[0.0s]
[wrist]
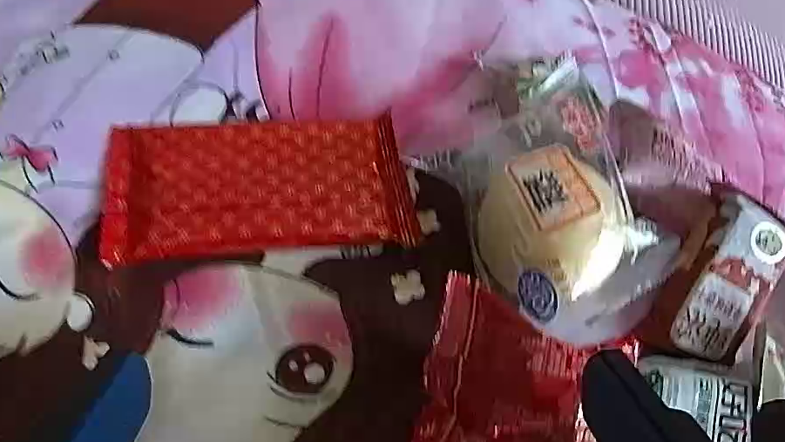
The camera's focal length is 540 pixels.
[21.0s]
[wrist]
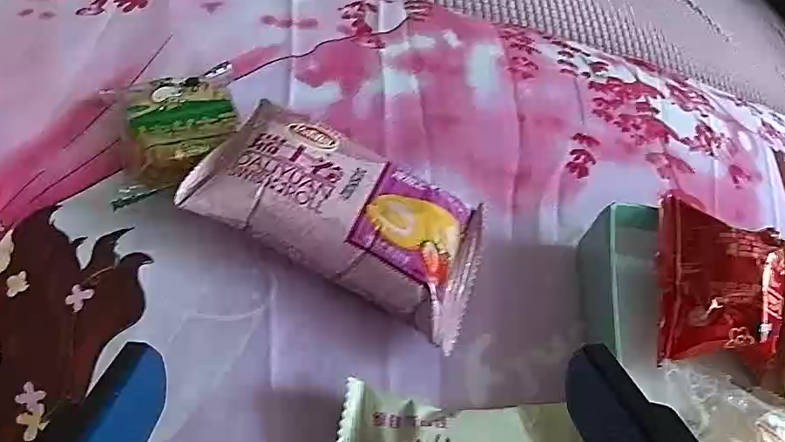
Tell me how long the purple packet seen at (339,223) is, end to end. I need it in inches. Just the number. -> 4.1
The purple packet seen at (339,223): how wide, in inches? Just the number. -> 1.9
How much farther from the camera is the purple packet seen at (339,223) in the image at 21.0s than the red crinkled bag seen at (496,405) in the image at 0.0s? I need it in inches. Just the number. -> 1.2
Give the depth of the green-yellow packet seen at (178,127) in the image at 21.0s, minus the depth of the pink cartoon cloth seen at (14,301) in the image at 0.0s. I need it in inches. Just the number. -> 1.7
